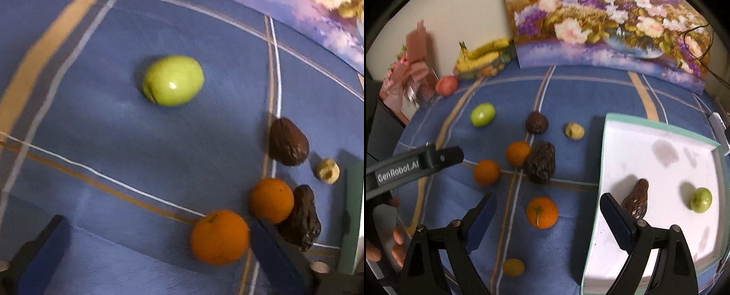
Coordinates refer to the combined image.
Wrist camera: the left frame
Compute the depth of the point at (276,132) in camera coordinates.
A. 37.0 centimeters B. 19.0 centimeters
=> B
what depth is the green apple near (173,79) at
A. 16.6 centimeters B. 10.8 centimeters C. 7.0 centimeters
=> A
Determine whether the point at (115,124) is positioned at a distance of less than 40 centimeters from the camera.
A. Yes B. No
=> A
